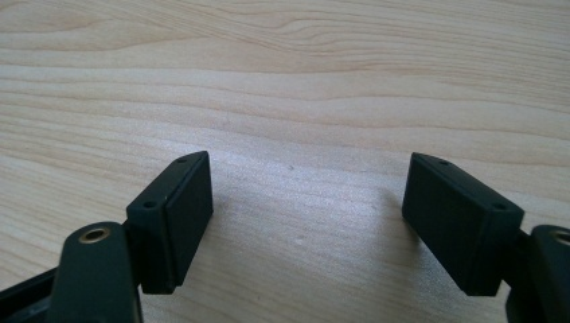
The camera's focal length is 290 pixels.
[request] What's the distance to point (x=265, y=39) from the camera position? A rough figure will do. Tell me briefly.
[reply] 6 in, roughly.
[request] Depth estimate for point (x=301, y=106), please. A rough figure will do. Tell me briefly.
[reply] 5 in from the camera.
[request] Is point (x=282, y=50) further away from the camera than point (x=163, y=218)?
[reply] Yes
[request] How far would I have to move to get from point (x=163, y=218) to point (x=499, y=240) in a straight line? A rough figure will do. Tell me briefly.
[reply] Approximately 3 in.
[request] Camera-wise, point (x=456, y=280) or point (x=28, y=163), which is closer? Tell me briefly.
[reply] Point (x=456, y=280).
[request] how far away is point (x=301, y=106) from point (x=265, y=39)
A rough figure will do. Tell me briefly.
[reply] Best guess: 2 in.
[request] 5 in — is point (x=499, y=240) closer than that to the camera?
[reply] Yes
